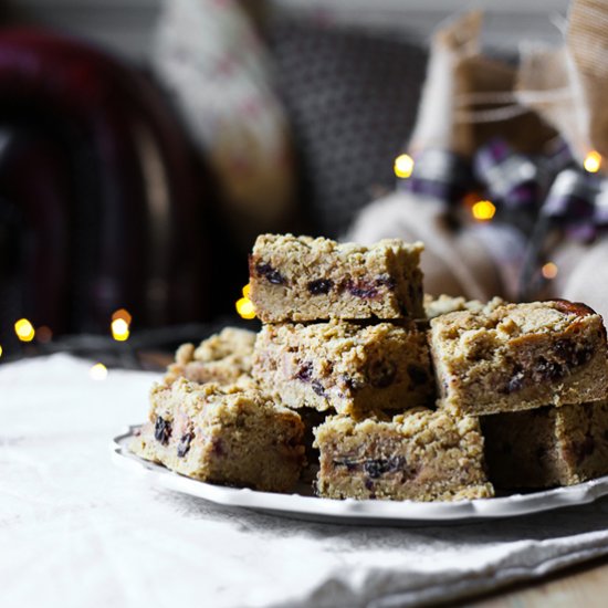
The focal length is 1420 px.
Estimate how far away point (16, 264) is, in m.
1.09
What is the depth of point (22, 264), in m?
1.09
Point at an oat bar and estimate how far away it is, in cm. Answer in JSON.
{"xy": [345, 365], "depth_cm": 55.6}
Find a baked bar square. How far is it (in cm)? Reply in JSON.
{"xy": [404, 457], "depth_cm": 54.0}
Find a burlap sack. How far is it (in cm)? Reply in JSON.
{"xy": [461, 132], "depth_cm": 84.1}
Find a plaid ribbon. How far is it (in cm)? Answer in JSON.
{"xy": [439, 176], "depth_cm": 84.3}
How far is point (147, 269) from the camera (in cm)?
105.8
